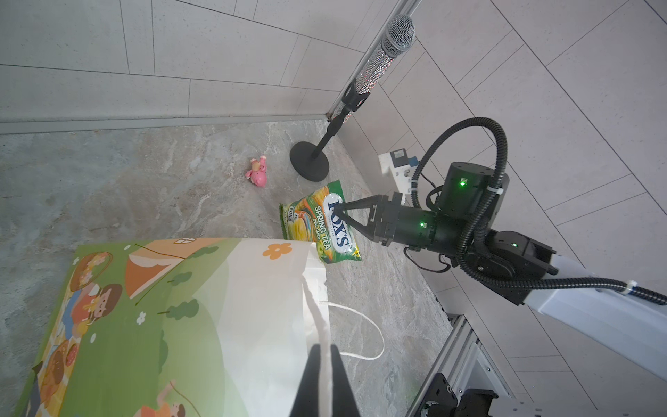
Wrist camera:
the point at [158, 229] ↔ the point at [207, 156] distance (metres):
0.18
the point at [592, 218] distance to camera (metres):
0.47
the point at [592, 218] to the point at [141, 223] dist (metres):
0.84
